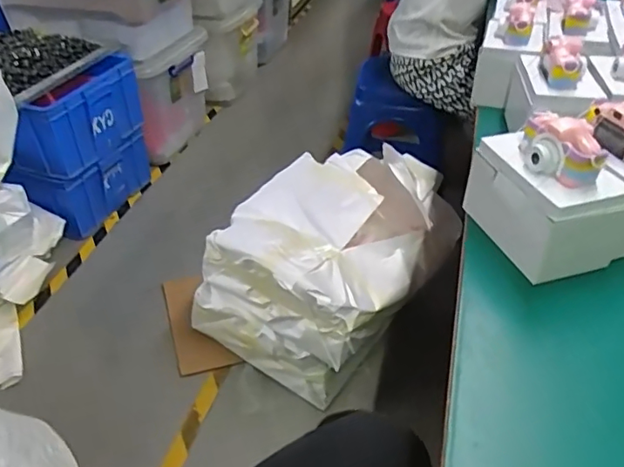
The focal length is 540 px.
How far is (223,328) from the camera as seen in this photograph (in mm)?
1346

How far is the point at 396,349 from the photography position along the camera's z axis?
4.625ft

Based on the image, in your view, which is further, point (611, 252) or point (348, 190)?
point (348, 190)

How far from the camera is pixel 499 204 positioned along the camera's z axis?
0.580 metres

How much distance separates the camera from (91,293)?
1.685 meters

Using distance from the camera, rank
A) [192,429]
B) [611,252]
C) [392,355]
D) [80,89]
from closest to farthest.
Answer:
[611,252]
[192,429]
[392,355]
[80,89]

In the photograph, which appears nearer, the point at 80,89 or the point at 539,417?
the point at 539,417

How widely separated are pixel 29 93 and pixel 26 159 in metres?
0.194

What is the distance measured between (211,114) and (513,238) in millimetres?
2268

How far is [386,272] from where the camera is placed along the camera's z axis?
1.248m

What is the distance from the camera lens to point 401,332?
1.409 m

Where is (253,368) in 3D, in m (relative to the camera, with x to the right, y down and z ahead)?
(-0.150, 0.345, 1.368)

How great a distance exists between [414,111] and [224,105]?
1.313m

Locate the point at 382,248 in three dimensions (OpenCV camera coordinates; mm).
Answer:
(166, 36, 1273)

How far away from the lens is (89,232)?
1812 mm

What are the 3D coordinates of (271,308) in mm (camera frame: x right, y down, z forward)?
(-91, 170, 1211)

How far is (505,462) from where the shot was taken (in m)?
0.404

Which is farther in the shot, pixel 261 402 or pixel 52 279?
pixel 52 279

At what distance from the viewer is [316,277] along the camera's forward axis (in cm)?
119.1

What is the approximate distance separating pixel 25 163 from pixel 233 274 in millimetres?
824

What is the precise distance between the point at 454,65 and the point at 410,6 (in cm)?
19.3

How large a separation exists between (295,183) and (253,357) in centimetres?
45.9

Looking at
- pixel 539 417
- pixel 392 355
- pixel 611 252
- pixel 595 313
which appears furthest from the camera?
pixel 392 355
